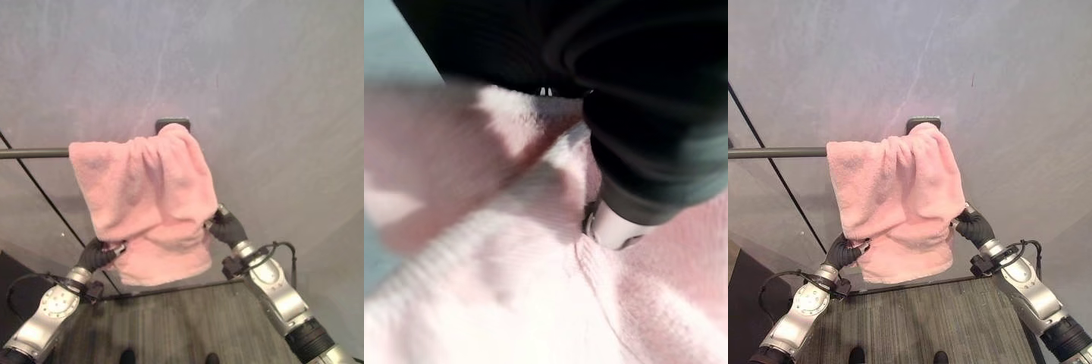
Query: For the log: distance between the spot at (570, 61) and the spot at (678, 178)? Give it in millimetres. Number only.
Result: 44
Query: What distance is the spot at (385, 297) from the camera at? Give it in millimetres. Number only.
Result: 129
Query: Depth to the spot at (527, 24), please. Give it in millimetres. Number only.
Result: 128
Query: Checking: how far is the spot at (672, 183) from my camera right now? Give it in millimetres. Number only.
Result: 71
